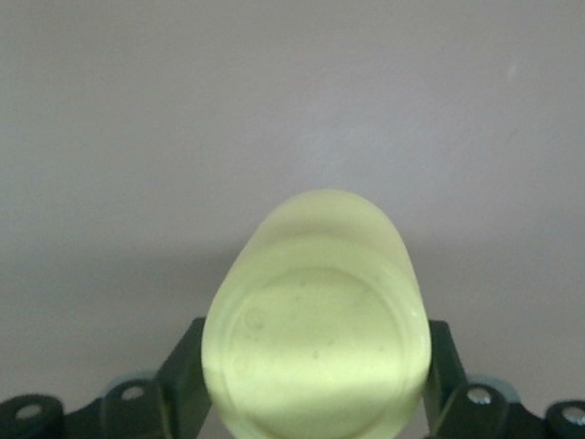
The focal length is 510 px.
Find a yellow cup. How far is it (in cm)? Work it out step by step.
Pixel: (318, 341)
Edge pixels: (203, 364), (421, 302)
Size in pixels = √((421 − 203)² + (364 − 302)²) = 227 px
True size ≈ 5.5 cm
Depth = focal length × true size / size in pixels = 510 × 5.5 / 227 = 12.4 cm
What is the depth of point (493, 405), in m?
0.109
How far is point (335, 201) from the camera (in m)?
0.259
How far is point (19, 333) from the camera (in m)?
0.329
